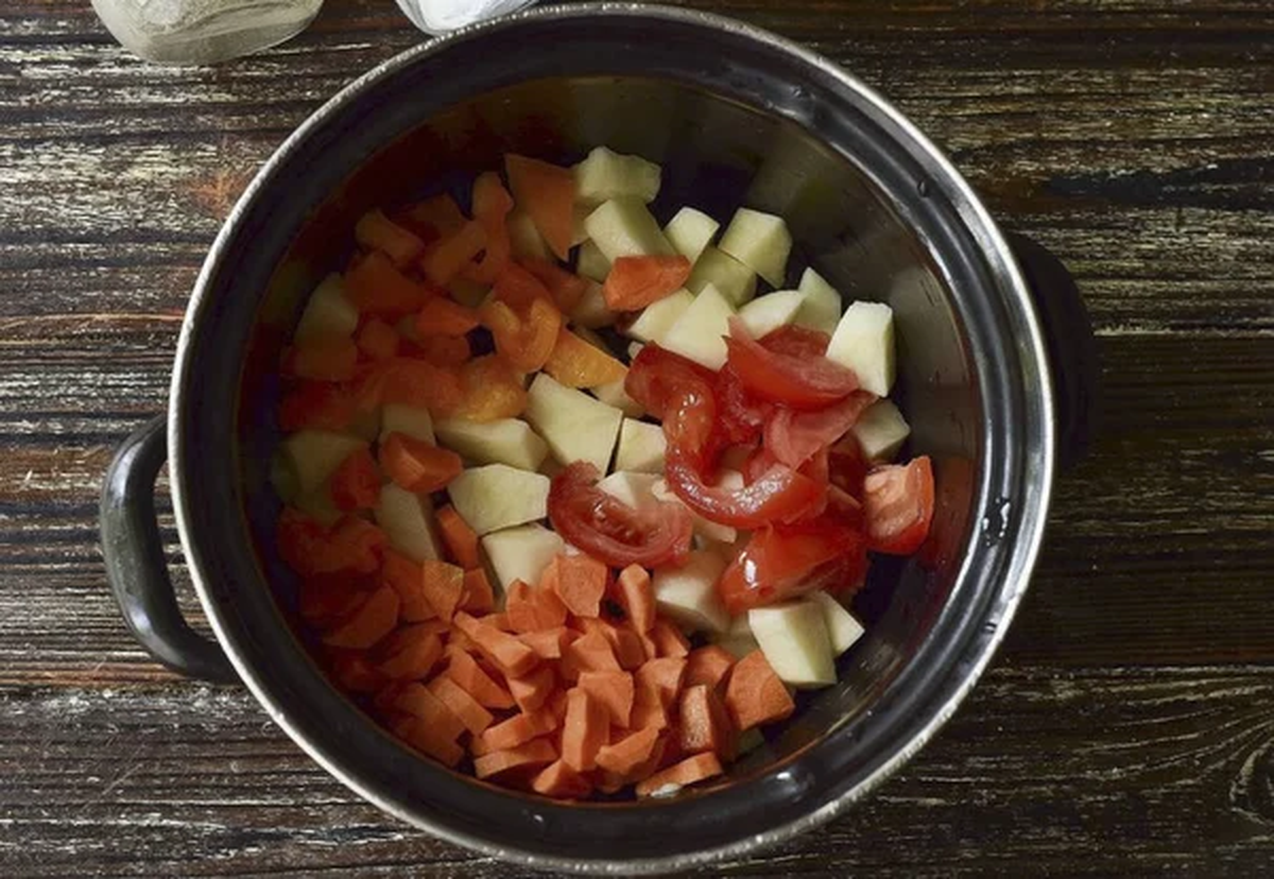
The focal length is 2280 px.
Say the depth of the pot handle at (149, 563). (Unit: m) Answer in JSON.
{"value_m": 0.627}
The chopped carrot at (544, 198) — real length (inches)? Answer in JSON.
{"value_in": 1.3}
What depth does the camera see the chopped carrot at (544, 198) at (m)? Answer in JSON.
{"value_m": 0.690}
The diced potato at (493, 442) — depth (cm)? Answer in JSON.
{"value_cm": 68.3}
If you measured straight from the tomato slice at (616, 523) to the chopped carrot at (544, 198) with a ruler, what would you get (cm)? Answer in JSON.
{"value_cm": 10.1}
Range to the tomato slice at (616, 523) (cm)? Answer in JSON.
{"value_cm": 68.2}
